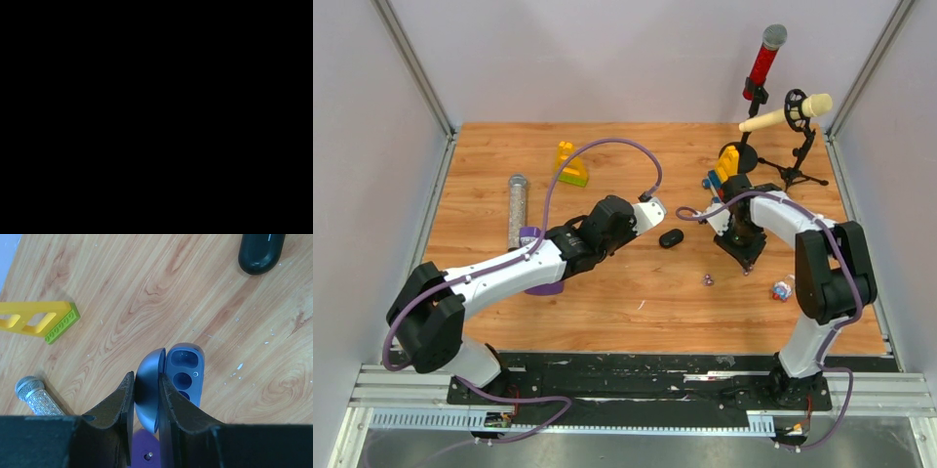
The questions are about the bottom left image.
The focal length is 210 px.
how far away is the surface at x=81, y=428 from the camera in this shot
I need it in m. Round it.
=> 0.03 meters
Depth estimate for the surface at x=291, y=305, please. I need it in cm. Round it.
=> 22 centimeters
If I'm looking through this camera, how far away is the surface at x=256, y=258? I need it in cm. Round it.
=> 21 centimeters
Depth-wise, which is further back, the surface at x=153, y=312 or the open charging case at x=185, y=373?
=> the surface at x=153, y=312
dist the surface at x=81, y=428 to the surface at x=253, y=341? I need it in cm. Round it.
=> 24 centimeters
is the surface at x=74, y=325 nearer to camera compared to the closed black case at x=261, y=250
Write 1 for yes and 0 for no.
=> 0
